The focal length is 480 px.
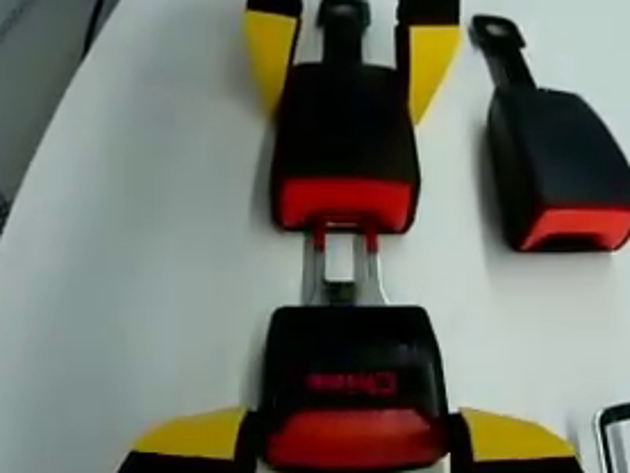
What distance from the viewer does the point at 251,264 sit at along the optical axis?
6.73 inches

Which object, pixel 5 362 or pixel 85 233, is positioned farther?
pixel 85 233

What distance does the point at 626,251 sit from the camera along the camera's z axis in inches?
6.77

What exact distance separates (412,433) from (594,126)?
0.459 ft

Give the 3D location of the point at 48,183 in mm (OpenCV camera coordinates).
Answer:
(-118, -20, 189)

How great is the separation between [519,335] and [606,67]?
18.8 cm

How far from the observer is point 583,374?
147mm

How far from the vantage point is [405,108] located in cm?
18.0

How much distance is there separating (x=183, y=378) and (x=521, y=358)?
113 mm

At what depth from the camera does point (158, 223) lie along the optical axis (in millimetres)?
179

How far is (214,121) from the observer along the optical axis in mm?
208

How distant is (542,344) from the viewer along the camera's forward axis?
0.504ft

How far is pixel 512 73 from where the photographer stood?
212 millimetres

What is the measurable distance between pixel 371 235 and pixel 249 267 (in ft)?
0.147

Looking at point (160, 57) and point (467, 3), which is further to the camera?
point (467, 3)

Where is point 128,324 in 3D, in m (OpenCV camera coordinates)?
(-0.065, 0.032, 0.158)

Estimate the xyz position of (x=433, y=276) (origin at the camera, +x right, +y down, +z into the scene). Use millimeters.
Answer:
(42, 15, 168)

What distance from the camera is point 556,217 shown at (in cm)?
15.0

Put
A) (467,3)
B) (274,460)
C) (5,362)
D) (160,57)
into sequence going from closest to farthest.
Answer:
(274,460) → (5,362) → (160,57) → (467,3)

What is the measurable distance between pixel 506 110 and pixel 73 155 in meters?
0.187

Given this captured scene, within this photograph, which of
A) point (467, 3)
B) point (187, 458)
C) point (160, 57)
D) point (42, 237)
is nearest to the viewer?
point (187, 458)

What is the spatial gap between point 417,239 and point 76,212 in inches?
5.36

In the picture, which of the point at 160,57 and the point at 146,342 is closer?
the point at 146,342
